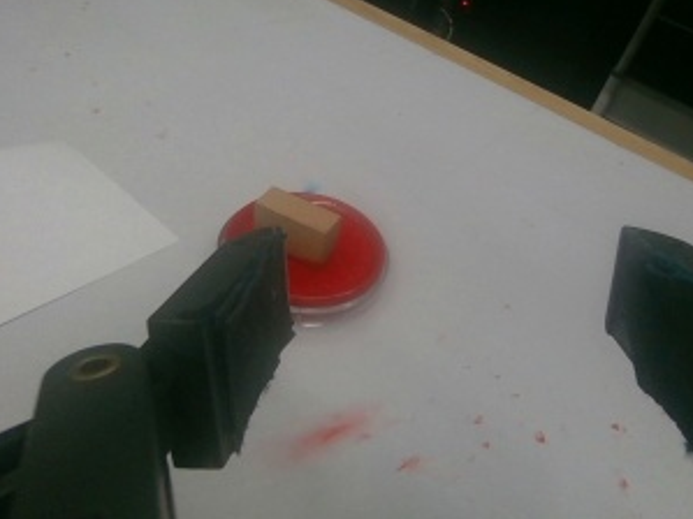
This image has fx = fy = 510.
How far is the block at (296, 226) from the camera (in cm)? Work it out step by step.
Real size ≈ 3.9 cm
Endpoints: (253, 208), (334, 243)
Apparent size = √((334 − 253)² + (243 − 208)²) = 88 px
Depth = focal length × real size / apparent size = 510 × 3.9 / 88 = 22.6 cm
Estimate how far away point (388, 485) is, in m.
0.18
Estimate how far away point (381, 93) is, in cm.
41.0
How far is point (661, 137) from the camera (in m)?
1.62
